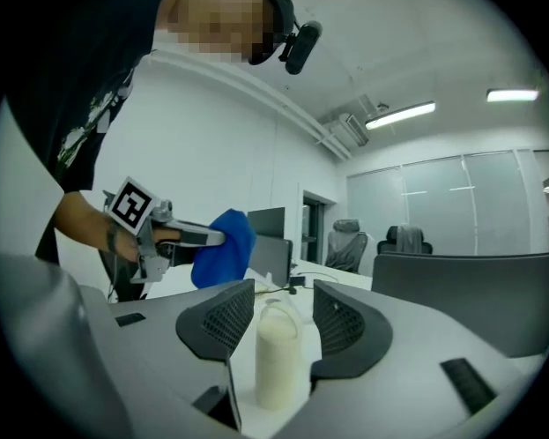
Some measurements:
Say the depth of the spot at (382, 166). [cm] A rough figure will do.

around 192 cm

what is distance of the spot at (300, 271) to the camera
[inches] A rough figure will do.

around 36 in

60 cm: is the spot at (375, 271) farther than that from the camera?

no

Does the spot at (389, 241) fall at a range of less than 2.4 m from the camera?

yes

